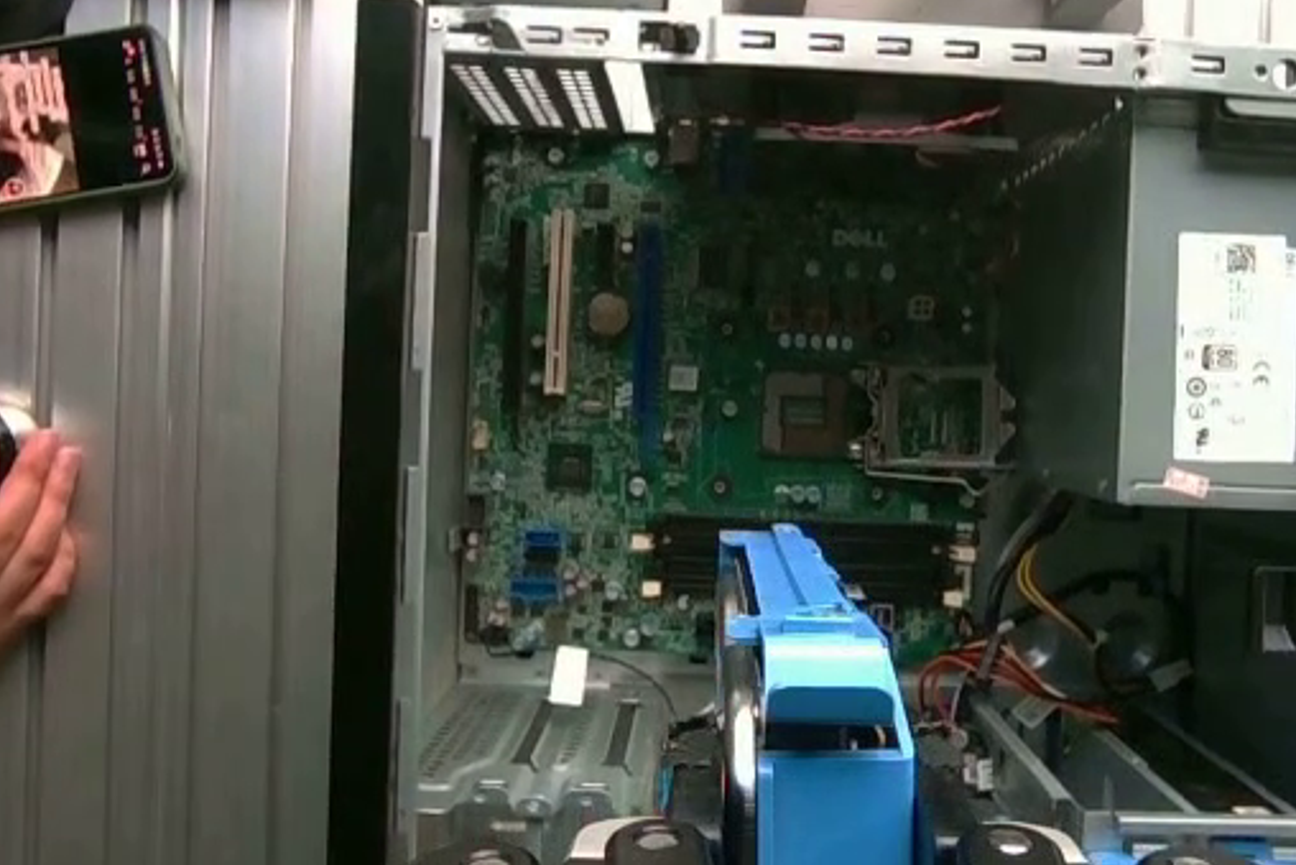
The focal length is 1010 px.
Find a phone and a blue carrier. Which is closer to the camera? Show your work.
Phone: at (47, 118), depth ≈ 47.8 cm
Blue carrier: at (825, 776), depth ≈ 13.4 cm
Compare the depths: 13.4 < 47.8
Closer to the camera: blue carrier
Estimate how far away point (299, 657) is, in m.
0.493
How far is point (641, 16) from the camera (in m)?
0.323
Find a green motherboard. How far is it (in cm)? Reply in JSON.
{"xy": [713, 366], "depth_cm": 47.9}
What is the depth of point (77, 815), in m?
0.490
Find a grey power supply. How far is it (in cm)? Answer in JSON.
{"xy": [1220, 343], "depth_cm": 34.3}
